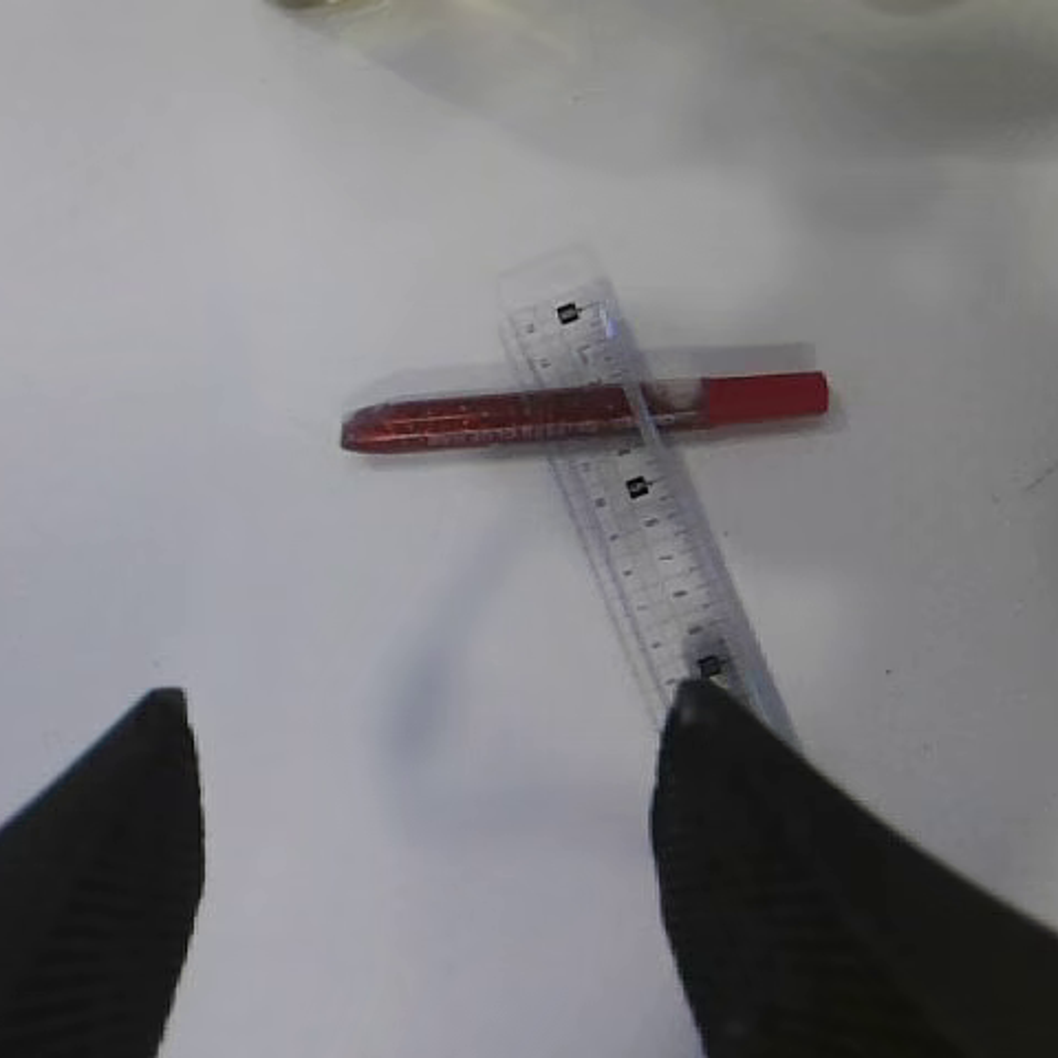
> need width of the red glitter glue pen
I'd say 0.6 inches.
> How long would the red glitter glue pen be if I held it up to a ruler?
Looks like 5.1 inches.
